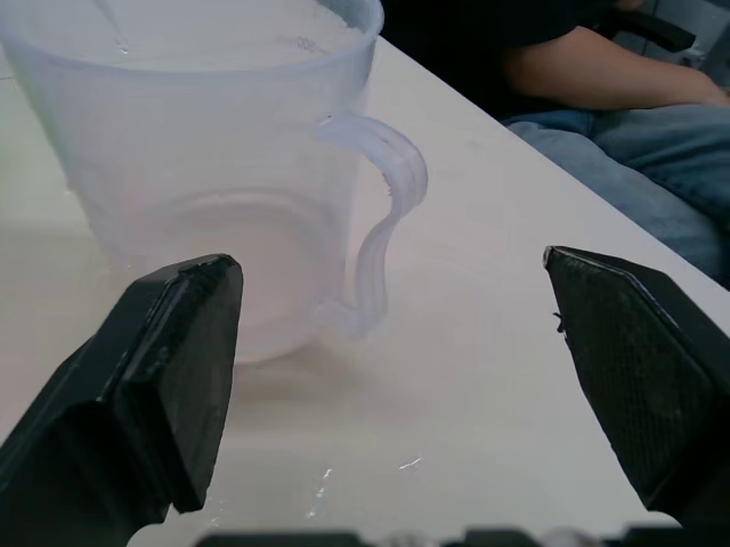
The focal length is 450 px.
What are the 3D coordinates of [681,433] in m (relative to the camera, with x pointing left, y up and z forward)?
(-0.043, -0.022, 0.060)

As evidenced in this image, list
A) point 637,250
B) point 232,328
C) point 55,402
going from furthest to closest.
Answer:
1. point 637,250
2. point 232,328
3. point 55,402

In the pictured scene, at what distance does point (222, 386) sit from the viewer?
3.21 inches

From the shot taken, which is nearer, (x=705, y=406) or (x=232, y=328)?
(x=705, y=406)

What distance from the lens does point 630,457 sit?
71 millimetres

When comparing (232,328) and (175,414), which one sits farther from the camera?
(232,328)

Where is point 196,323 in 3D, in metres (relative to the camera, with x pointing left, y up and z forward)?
(0.026, -0.008, 0.069)

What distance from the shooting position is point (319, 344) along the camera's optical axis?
170 millimetres

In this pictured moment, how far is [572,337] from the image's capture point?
0.090 meters

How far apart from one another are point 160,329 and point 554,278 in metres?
0.079

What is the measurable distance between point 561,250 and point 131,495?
0.091m

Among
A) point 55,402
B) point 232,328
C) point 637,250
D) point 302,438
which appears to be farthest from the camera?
point 637,250

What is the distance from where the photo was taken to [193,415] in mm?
67

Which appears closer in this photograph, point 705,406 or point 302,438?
point 705,406

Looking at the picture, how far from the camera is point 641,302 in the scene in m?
0.069

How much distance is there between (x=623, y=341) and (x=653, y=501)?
2.4 cm

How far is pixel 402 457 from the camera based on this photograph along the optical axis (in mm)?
150

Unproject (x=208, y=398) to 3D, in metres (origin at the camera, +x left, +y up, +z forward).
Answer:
(0.026, -0.021, 0.073)

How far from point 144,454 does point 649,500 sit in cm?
7.4

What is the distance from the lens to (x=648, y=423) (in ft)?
0.218

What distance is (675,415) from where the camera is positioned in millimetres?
61

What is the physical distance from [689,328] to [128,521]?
8.4 cm
